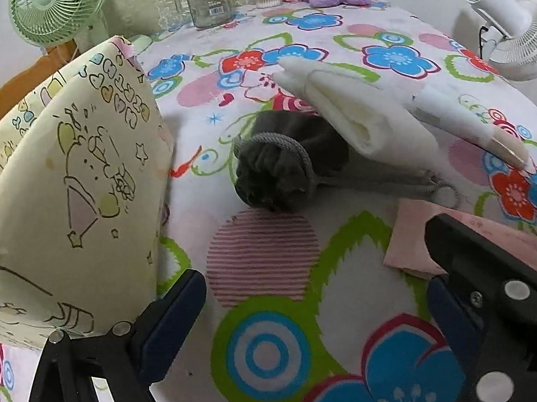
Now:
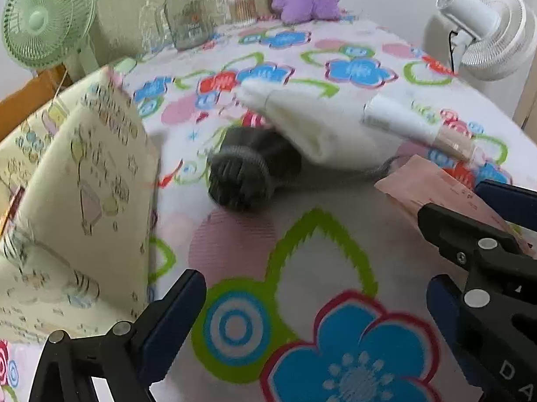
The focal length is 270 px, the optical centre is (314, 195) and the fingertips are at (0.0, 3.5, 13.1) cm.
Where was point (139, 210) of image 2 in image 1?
[147, 208]
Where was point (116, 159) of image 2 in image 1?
[120, 147]
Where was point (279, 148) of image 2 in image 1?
[321, 138]
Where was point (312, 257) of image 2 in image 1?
[361, 273]
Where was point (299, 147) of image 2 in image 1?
[346, 135]
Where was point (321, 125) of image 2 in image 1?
[371, 110]
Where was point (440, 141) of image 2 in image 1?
[495, 143]
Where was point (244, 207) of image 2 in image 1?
[280, 206]
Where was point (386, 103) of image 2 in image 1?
[434, 95]
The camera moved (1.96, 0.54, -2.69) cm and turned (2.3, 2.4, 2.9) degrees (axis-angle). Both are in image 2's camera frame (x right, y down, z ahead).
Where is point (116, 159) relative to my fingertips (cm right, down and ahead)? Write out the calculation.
Same point in image 1: (120, 147)
Lens distortion: too large to triangulate
Depth by eye ≈ 12.8 cm
Right of the camera ≈ -11.8 cm
Down from the camera ≈ -2.1 cm
Offset = (right, down, depth) − fingertips = (-11.8, -2.1, 12.8) − (0.0, 3.5, 13.1) = (-11.8, -5.6, -0.3) cm
Between the fingers? no
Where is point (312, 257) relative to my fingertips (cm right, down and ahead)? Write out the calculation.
Same point in image 1: (361, 273)
Lens distortion: small
Corrected for the turn = (361, 273) rotated by (-2.3, -2.4, -2.9) degrees = (354, 282)
Shift in x = 354 − 312 = 42 px
Pixels from centre = 354 − 314 = 40 px
Depth = (focal length × move right − pixels from centre × move ahead) / shift = (270 × 1.96 − 40 × (-2.69)) / 42 = (529.2 − (-107.6)) / 42 = 636.8 / 42 = 15.2 cm
Right of the camera = (x − centre x) × depth / focal length = (312 − 314) × 15.2 / 270 = -0.1 cm
Down from the camera = (y − centre y) × depth / focal length = (257 − 195) × 15.2 / 270 = 3.5 cm
Offset = (right, down, depth) − fingertips = (-0.1, 3.5, 15.2) − (0.0, 3.5, 13.1) = (-0.1, 0.0, 2.1) cm
Between the fingers? no
